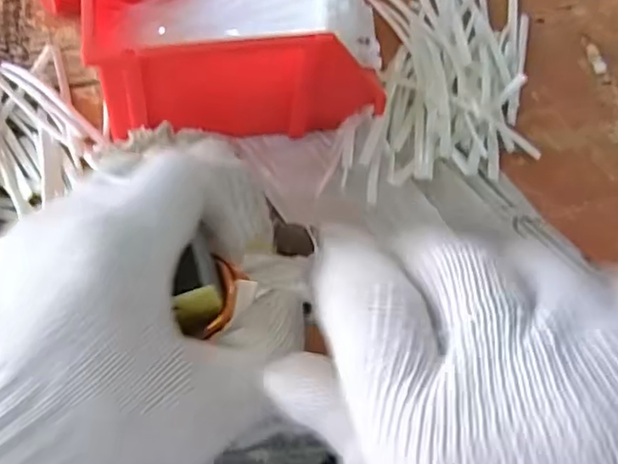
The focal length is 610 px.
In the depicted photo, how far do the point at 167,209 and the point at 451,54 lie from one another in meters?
0.516

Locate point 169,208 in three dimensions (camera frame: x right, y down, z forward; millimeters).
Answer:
(-41, -7, 172)

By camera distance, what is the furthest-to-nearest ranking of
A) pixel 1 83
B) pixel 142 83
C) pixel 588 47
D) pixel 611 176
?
pixel 588 47 > pixel 611 176 > pixel 1 83 > pixel 142 83

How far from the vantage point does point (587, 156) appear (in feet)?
1.962

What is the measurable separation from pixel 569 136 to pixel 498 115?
6.6 cm

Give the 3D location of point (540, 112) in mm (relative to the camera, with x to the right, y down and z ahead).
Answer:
(217, -116, 630)

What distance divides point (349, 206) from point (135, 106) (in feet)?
0.638

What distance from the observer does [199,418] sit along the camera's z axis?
167mm

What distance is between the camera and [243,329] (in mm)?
185

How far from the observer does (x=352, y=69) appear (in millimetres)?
504

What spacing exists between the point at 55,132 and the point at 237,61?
179mm

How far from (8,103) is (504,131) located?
46.1 centimetres

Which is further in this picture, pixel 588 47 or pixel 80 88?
pixel 588 47

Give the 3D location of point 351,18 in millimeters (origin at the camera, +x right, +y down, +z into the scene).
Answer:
(32, -180, 517)

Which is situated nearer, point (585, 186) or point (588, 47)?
point (585, 186)

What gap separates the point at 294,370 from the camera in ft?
0.540

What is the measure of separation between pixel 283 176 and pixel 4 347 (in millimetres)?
394

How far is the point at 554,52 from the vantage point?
677 millimetres

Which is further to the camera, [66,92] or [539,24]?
[539,24]

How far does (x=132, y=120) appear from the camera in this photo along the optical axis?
474 millimetres

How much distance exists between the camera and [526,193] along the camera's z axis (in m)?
0.571

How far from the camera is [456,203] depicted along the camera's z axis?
0.543 meters

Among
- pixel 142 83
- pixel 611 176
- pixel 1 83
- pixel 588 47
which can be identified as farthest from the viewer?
pixel 588 47
